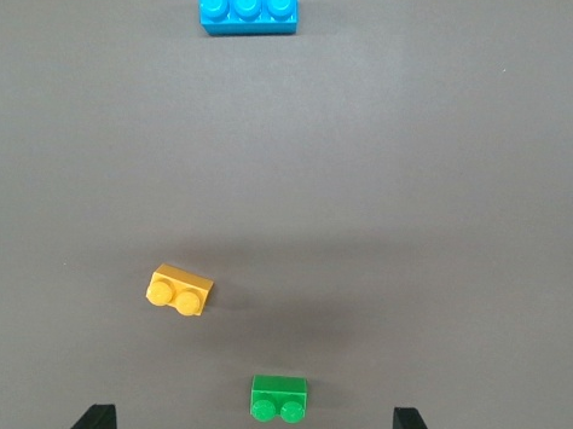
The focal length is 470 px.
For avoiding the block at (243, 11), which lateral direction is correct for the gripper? Right.
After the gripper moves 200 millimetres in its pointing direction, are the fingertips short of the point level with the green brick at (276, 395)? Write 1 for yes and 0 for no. 1
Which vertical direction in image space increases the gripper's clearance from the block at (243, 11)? Down.
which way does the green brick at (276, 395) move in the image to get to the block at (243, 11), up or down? Up.
